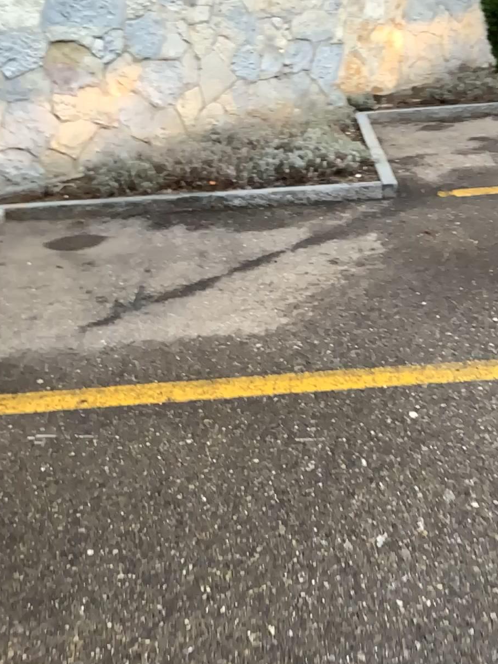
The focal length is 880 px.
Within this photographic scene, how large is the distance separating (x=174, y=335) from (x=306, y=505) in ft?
4.16

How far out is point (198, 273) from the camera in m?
4.08

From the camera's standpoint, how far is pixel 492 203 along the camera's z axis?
4715mm

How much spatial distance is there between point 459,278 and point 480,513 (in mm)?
1694

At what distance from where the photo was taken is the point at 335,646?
1873mm

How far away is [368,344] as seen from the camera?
3229mm

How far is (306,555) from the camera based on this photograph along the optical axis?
7.07 ft

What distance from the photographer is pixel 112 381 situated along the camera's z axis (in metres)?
3.12

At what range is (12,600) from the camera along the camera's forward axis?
2.11 metres

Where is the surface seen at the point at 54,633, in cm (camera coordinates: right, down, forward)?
(-42, 65, 200)

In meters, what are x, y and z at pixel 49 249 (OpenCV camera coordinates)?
(-1.03, -0.43, 4.58)

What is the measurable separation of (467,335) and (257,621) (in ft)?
5.20

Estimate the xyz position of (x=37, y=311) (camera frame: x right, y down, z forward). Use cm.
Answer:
(-90, -9, 381)

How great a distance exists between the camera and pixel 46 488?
99.0 inches

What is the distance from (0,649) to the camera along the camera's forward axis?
1.96 meters

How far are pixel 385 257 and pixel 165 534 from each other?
2151mm
